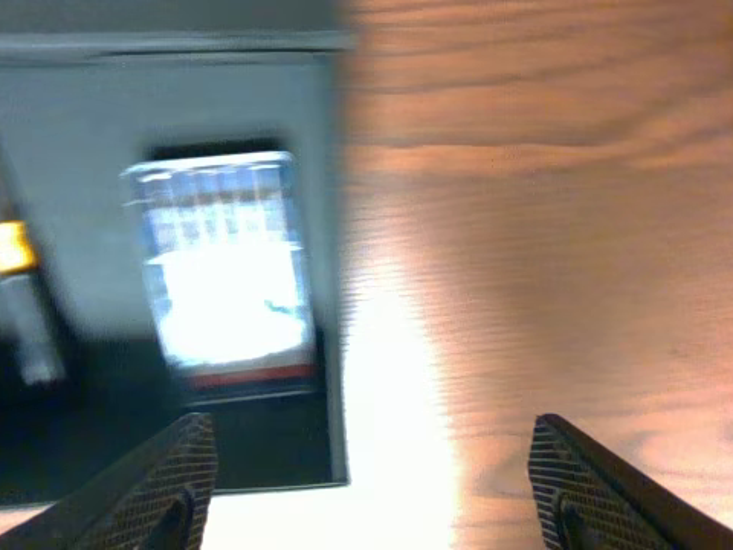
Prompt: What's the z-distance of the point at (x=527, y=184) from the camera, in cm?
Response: 26.2cm

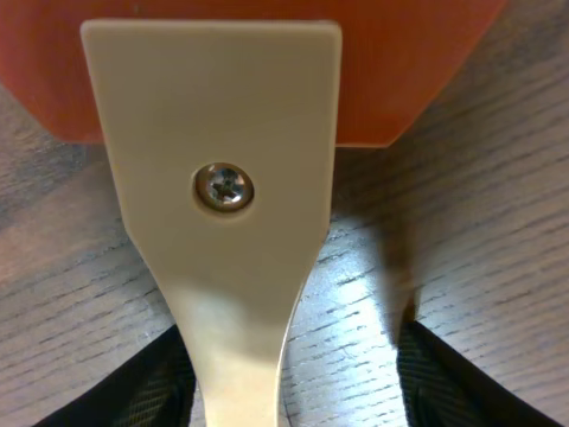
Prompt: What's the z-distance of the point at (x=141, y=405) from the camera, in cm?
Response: 6.6cm

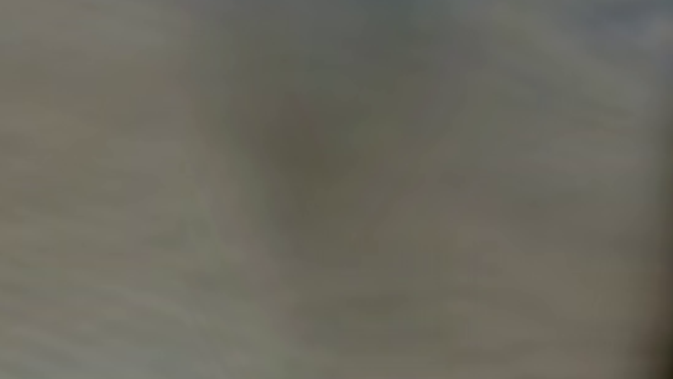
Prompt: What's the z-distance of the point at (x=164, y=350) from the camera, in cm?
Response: 34.1cm

